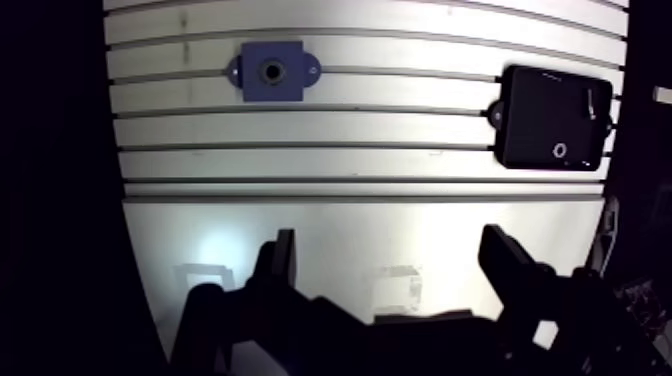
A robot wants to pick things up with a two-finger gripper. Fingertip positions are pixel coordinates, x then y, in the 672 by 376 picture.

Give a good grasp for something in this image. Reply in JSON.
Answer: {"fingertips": [[264, 35], [265, 105]]}

